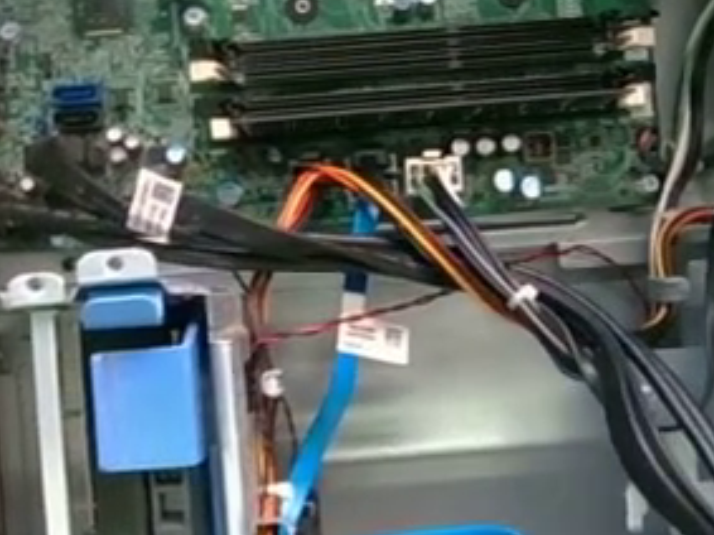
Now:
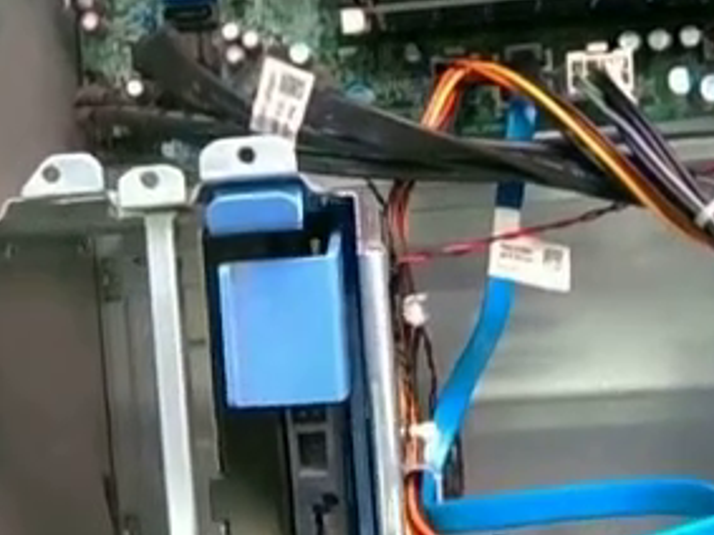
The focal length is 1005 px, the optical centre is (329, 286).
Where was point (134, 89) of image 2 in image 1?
[26, 185]
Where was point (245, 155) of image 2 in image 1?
[115, 263]
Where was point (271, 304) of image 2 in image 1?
[135, 385]
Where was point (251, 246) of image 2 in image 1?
[119, 337]
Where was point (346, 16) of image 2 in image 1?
[216, 125]
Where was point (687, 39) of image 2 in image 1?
[509, 145]
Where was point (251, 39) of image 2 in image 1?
[132, 141]
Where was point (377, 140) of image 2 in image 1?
[237, 237]
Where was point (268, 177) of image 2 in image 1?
[133, 282]
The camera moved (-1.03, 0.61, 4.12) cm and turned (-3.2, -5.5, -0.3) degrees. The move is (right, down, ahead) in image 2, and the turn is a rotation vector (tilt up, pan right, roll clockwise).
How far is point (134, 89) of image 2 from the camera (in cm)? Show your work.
Match in image 1: (26, 185)
Lens distortion: small
Without the rotation = (26, 185) rotated by (3.2, 5.5, 0.3) degrees = (128, 130)
Parallax in y = 130 − 89 = 41 px
Pixels from centre = 130 − 286 = -156 px
Depth = (focal length × move down − pixels from centre × move ahead) / parallax = (1005 × 0.61 − (-156) × 4.12) / 41 = (613.05 − (-642.72)) / 41 = 1255.77 / 41 = 30.6 cm
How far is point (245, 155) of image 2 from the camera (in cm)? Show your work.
Match in image 1: (115, 263)
Lens distortion: small
Without the rotation = (115, 263) rotated by (3.2, 5.5, 0.3) degrees = (214, 207)
Parallax in y = 207 − 155 = 52 px
Pixels from centre = 207 − 286 = -79 px
Depth = (focal length × move down − pixels from centre × move ahead) / parallax = (1005 × 0.61 − (-79) × 4.12) / 52 = (613.05 − (-325.48)) / 52 = 938.53 / 52 = 18.0 cm
